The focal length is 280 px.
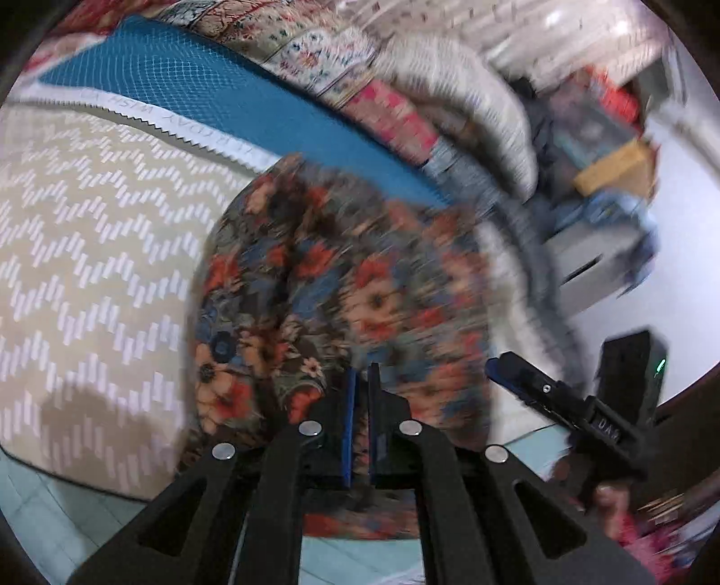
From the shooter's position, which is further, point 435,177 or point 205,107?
point 435,177

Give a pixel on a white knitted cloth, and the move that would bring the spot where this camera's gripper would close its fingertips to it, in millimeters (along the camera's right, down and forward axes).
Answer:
(486, 104), offset (342, -576, 410)

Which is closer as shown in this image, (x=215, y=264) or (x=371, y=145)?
(x=215, y=264)

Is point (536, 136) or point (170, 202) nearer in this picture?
point (170, 202)

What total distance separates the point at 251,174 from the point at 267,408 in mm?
249

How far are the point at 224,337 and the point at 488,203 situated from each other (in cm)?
85.5

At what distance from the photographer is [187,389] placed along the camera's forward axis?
5.28 inches

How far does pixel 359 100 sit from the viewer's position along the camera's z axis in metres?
0.464

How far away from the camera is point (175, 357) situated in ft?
0.447

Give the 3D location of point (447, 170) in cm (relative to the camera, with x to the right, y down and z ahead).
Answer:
(23.7, -36.5, 66.4)

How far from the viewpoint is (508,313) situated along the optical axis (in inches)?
19.20

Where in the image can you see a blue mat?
[216, 90]

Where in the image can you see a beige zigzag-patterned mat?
[90, 252]

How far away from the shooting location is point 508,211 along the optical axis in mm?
584

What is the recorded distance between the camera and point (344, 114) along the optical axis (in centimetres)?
47.2

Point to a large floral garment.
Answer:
(342, 288)

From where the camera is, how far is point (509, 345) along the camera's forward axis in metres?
0.447

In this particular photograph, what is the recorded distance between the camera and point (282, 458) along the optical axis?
6.2cm

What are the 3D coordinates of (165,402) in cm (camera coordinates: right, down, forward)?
(-11.0, 5.5, 12.1)

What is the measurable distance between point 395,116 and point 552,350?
1.989 ft

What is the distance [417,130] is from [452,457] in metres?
0.693
